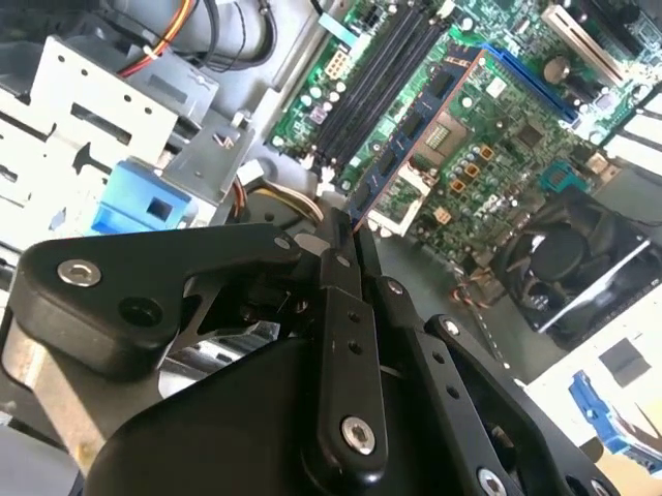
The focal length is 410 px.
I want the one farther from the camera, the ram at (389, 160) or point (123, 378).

I'd go with the ram at (389, 160).

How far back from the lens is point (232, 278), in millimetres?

That's 93 millimetres.

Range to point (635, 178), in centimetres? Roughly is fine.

The depth is 31 centimetres.

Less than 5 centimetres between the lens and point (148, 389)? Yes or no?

no

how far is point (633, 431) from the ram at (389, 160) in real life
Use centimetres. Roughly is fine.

Just about 39 centimetres.

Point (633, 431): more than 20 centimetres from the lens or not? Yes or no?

yes

